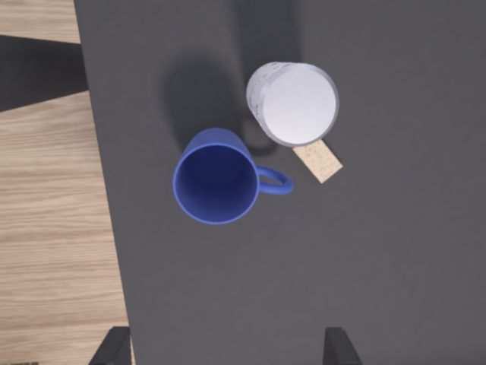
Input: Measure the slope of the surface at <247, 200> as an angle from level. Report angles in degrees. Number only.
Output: 89
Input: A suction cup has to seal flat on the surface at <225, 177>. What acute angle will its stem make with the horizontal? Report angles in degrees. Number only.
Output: 90
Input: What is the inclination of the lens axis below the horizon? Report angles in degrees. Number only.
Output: 70
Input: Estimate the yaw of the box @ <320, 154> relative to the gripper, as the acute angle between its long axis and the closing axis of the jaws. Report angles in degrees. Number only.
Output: 48
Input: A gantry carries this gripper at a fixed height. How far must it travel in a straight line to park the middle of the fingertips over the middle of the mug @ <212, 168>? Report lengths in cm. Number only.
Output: 0.9
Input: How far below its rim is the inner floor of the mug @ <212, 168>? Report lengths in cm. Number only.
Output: 9.4
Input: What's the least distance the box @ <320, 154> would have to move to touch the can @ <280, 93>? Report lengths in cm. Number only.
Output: 2.7
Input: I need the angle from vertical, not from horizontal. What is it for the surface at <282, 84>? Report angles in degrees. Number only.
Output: 90
